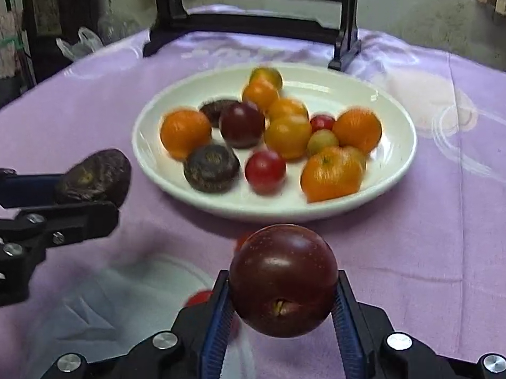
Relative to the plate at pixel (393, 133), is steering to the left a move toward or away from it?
Away from.
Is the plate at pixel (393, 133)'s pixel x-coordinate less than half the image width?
No.
